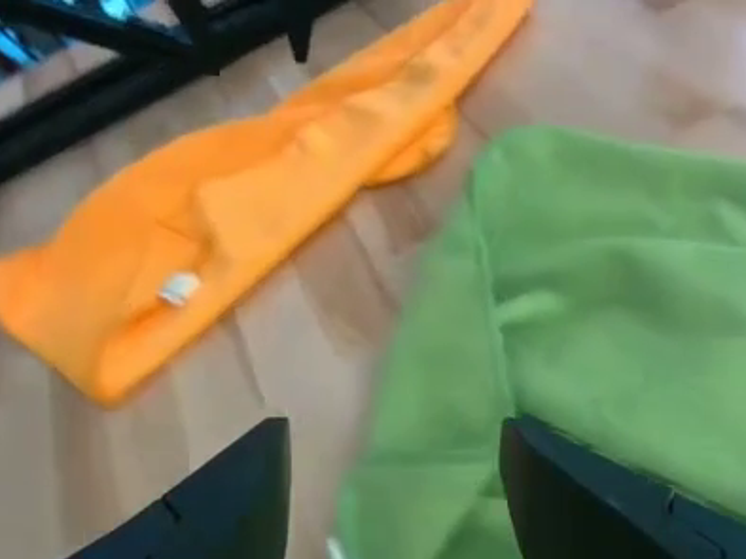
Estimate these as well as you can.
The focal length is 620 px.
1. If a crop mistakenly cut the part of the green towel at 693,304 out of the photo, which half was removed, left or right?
right
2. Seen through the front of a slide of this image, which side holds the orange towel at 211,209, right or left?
left
